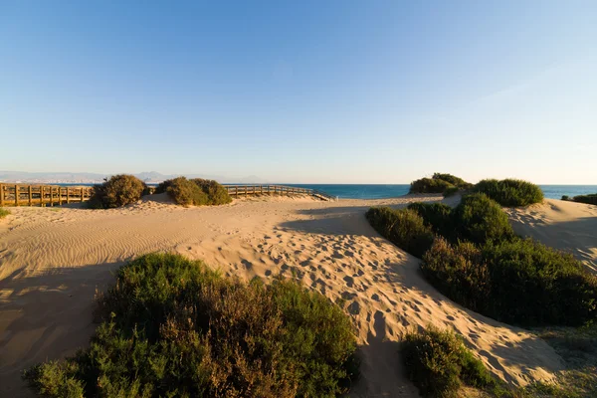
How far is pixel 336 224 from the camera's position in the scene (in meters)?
10.5

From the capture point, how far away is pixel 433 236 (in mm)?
9078

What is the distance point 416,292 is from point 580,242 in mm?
7436

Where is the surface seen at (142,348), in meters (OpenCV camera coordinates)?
(-1.70, 1.64, 3.09)

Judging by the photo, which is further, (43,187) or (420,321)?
(43,187)

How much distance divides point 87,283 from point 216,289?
2.63m

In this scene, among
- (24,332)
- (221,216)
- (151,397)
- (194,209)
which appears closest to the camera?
(151,397)

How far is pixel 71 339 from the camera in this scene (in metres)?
3.63

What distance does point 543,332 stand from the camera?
5375 mm

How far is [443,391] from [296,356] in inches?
75.6

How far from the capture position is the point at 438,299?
239 inches

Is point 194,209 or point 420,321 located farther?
point 194,209

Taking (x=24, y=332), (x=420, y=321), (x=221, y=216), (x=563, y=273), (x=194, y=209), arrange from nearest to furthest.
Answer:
(x=24, y=332), (x=420, y=321), (x=563, y=273), (x=221, y=216), (x=194, y=209)

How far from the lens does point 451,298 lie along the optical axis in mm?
6324

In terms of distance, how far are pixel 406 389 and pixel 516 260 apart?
4863 millimetres

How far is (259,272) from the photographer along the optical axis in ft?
19.7

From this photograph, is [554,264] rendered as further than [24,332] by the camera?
Yes

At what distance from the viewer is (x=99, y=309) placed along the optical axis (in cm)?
398

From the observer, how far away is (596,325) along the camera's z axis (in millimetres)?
5500

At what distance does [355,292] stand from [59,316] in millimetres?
4856

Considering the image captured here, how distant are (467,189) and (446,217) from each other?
6.13m

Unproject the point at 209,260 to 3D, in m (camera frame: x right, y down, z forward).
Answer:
(-1.98, 1.36, 6.27)

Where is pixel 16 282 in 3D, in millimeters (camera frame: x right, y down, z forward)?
(-5009, 1475, 5020)
